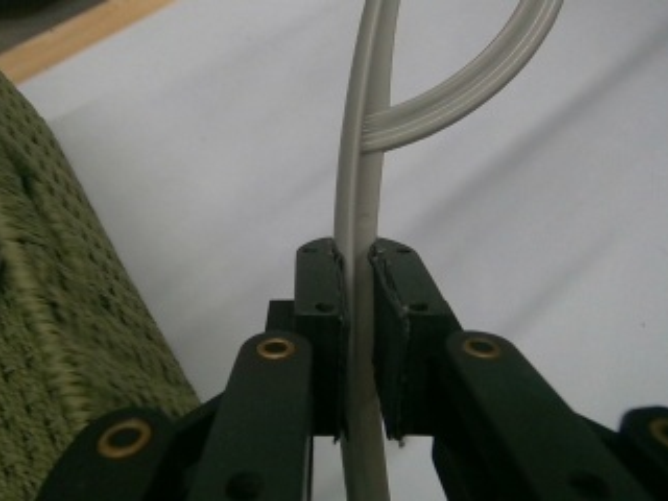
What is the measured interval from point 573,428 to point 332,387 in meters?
0.038

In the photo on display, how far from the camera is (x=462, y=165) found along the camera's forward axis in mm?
293

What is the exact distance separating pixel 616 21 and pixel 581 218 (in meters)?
0.184

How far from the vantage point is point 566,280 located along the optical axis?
25.0 cm

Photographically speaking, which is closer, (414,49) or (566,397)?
(566,397)

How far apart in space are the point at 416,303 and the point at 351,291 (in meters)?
0.022

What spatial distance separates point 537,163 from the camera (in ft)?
0.946

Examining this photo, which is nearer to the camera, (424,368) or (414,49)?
(424,368)

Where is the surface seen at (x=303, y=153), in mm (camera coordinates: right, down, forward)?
(-21, -66, 308)

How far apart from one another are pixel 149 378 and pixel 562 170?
0.851 ft

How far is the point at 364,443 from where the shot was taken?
0.307 ft

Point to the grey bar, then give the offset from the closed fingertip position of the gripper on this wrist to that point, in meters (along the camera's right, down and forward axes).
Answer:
(364, 157), offset (0.004, -0.029, -0.010)

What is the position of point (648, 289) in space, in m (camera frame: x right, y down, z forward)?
(0.164, 0.020, 0.245)

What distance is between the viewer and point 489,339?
7.5cm

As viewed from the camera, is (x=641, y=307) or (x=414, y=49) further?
(x=414, y=49)

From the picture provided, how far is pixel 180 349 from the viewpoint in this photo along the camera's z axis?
9.68 inches

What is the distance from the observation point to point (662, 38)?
1.095 ft

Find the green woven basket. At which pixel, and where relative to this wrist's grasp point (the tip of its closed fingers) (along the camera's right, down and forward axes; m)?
[21,228], offset (-0.111, -0.015, 0.036)

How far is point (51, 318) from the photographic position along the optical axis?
127 millimetres
